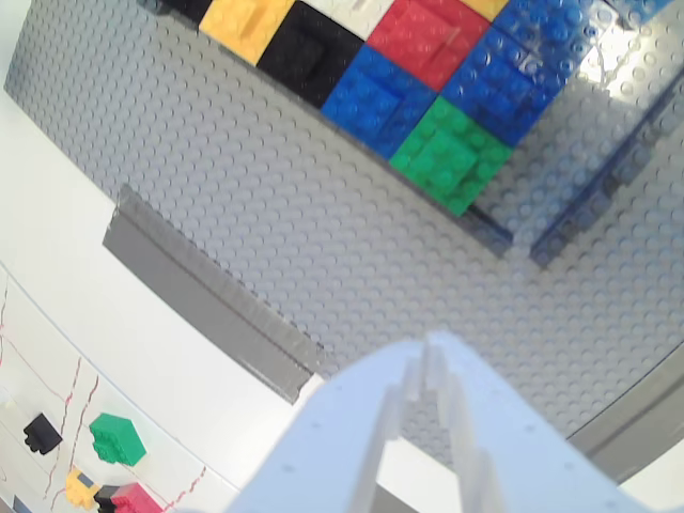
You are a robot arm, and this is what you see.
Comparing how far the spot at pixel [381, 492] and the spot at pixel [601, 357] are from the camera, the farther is the spot at pixel [381, 492].
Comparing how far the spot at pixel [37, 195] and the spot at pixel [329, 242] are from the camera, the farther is the spot at pixel [37, 195].
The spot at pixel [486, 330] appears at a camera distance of 9.6 in.
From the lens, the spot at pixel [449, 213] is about 8.9 in away.
